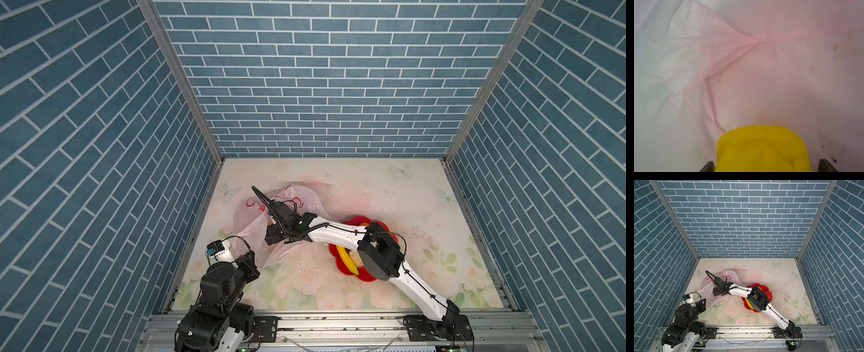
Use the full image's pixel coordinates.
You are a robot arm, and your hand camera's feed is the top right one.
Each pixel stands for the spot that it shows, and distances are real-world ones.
Let me check the distance from the point at (673, 161) to the point at (761, 66). 14.5 cm
What distance is the point at (668, 124) from the camera at? 18.1 cm
Tell me if the point at (761, 66) is farther away than the point at (653, 75). No
What's the range from the camera to the point at (744, 72)? 14.5 cm
What's the length of the vector from the point at (803, 43) to the point at (668, 124)? 18.3 cm
camera to the point at (803, 43) longer than camera to the point at (673, 161)? No
distance camera the point at (668, 143) 17.5 cm
